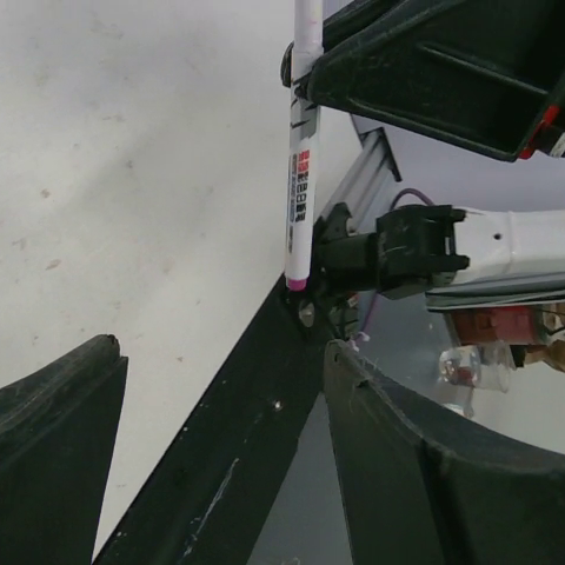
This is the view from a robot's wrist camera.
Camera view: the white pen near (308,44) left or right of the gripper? Right, I think.
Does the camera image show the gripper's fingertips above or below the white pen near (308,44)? The gripper's fingertips appear below the white pen near (308,44) in the camera image.
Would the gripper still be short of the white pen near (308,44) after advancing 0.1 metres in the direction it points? no
